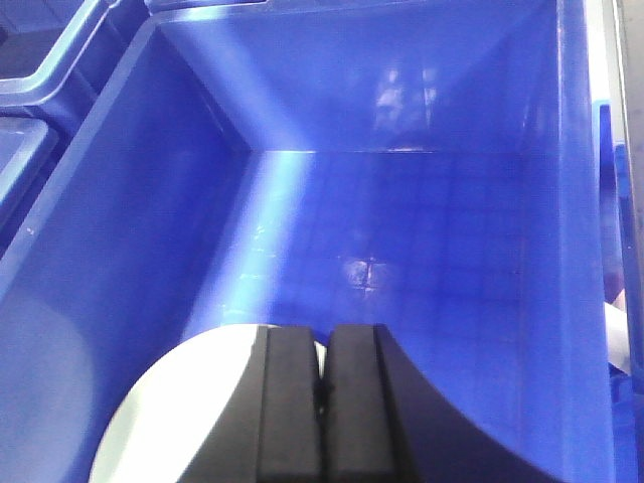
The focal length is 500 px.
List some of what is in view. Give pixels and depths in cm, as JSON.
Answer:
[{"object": "deep blue bin", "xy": [132, 201], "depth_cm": 41.3}, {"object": "green plate", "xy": [192, 404], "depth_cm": 40.0}]

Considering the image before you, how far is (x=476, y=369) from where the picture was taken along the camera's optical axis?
37.4 centimetres

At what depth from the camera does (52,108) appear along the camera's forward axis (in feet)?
1.313

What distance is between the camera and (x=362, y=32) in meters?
0.403

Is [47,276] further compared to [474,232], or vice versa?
[474,232]

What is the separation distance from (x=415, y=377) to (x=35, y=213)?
1.075ft

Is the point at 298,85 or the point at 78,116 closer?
the point at 78,116

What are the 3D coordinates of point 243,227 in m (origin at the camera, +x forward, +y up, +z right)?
(0.503, -0.004, -0.081)

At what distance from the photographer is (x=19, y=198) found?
38.6 cm

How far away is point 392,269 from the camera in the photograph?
440 millimetres

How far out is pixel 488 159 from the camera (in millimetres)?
481

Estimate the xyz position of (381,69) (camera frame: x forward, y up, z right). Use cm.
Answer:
(42.9, 13.3, 5.1)

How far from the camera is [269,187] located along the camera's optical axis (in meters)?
0.527

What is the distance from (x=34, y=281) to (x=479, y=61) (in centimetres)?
36.5

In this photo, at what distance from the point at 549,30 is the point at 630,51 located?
0.184 meters

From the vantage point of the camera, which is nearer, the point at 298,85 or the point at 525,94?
the point at 525,94

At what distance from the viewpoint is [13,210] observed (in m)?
0.382

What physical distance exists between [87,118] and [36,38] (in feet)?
1.690
